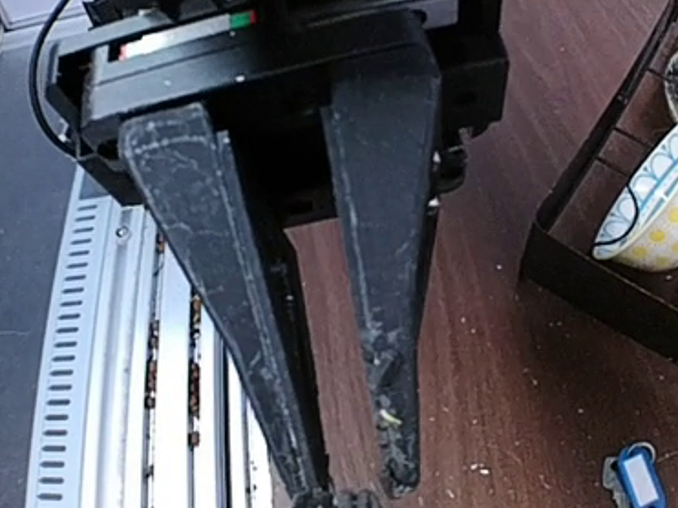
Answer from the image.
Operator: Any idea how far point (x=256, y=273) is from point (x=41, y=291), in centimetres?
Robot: 38.7 centimetres
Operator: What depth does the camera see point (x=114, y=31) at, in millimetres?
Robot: 119 millimetres
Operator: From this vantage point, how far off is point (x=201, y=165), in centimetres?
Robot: 10.8 centimetres
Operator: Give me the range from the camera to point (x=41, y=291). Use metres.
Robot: 0.431 metres
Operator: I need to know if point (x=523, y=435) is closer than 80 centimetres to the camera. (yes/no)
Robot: Yes
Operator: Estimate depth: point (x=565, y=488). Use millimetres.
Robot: 332 millimetres
